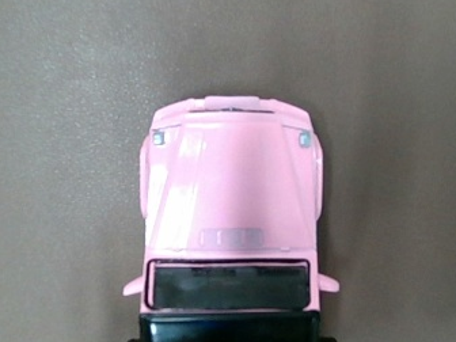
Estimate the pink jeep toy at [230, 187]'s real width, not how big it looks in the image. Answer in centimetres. Best guess: 4.7 cm.
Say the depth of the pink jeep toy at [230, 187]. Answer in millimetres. It's roughly 132 mm from the lens.
